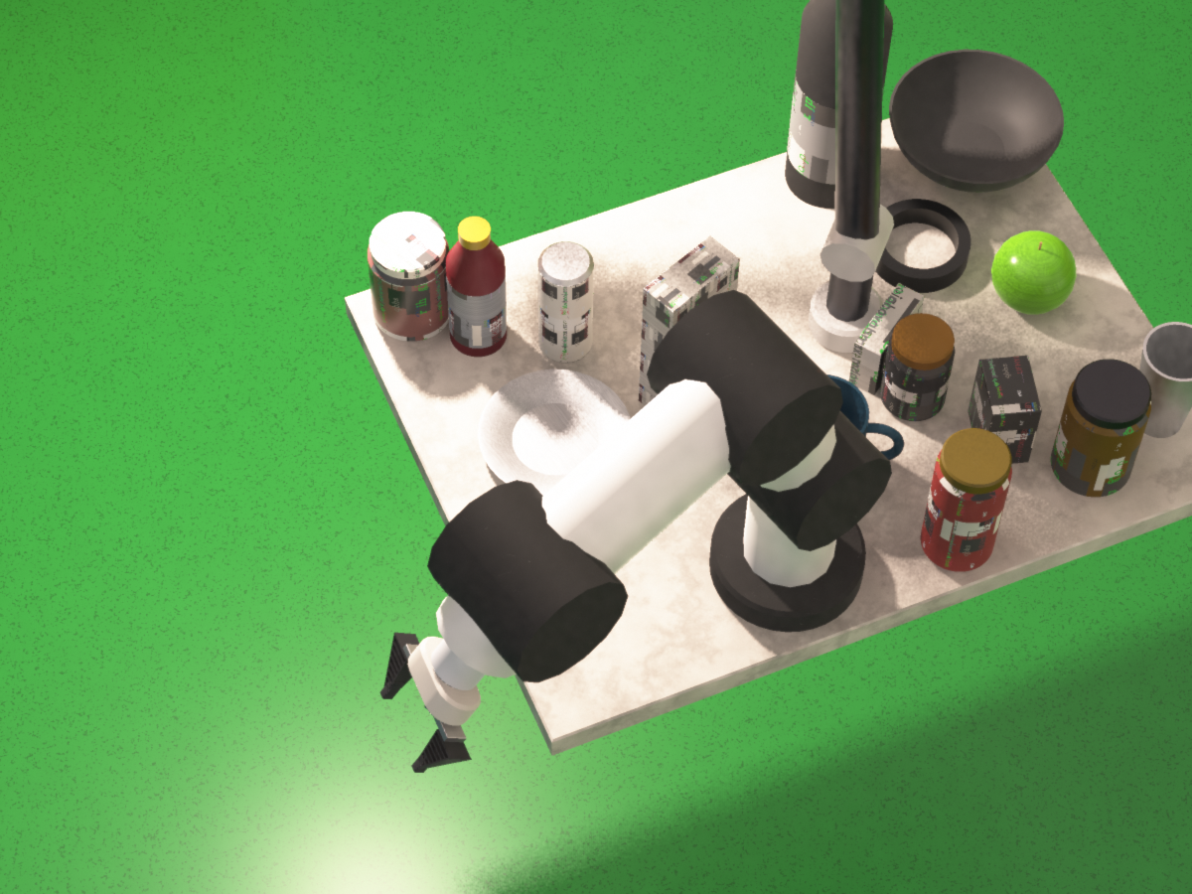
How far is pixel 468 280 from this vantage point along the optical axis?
2.62 metres

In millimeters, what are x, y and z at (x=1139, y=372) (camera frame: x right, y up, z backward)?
(502, 69, -2559)

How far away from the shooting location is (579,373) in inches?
105.92

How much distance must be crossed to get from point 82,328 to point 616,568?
165.0 cm

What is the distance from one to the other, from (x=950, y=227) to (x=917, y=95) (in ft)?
0.54

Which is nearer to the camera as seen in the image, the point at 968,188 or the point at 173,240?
the point at 968,188

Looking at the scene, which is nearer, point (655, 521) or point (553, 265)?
point (655, 521)

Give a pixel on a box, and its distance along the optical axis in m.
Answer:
(1006,403), 2.588 m

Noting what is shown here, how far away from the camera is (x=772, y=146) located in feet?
12.65

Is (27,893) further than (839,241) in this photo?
Yes

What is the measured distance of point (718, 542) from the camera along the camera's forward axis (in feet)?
8.41

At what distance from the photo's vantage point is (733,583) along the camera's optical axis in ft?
8.33

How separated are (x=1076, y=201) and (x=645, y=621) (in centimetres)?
148.0

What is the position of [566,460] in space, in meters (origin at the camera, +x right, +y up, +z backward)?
(-0.028, -0.013, -2.649)

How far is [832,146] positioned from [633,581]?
0.49 metres

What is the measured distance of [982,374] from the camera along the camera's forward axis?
8.553 ft

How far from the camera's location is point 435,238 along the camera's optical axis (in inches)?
104.39

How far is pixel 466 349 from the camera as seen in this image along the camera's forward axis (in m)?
2.71
